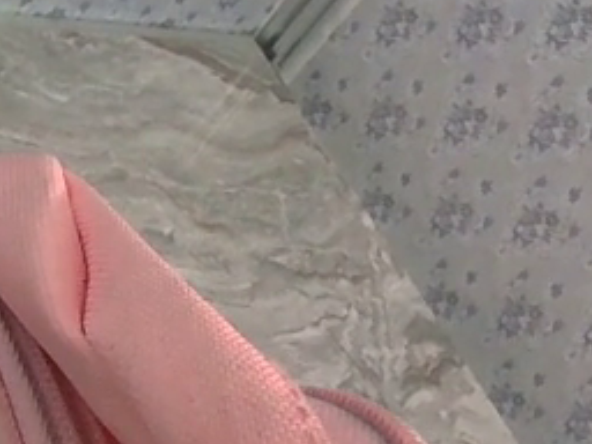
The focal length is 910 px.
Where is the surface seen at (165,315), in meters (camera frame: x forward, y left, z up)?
(0.101, 0.014, -0.010)

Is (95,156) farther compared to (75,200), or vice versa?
(95,156)

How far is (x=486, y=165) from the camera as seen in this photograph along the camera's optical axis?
2.737 feet

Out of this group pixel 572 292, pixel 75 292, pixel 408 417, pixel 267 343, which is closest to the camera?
pixel 75 292

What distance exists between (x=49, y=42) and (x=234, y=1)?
21.6cm

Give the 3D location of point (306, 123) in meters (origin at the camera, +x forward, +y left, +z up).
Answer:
(0.863, -0.011, 0.088)

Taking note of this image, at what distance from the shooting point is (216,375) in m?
0.09

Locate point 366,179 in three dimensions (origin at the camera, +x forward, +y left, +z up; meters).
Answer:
(0.920, -0.071, 0.041)

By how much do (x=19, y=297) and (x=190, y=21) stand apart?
76.9 centimetres

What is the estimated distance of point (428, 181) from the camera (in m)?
0.87

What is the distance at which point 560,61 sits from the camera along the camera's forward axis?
78.0 cm

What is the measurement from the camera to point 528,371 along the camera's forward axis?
2.705ft

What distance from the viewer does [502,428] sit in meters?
0.76

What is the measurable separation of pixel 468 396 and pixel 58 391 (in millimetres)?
669

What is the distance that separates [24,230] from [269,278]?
1.884 feet

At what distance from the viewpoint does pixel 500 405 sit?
2.775ft

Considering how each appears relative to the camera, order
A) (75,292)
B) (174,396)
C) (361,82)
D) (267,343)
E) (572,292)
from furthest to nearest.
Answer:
(361,82) > (572,292) > (267,343) > (75,292) > (174,396)

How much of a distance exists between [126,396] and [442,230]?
2.569 ft

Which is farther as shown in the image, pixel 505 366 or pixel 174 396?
pixel 505 366

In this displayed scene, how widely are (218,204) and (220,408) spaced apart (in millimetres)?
626

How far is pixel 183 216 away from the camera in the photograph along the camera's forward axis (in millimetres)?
682

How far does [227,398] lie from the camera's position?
0.292ft

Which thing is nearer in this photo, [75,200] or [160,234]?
[75,200]
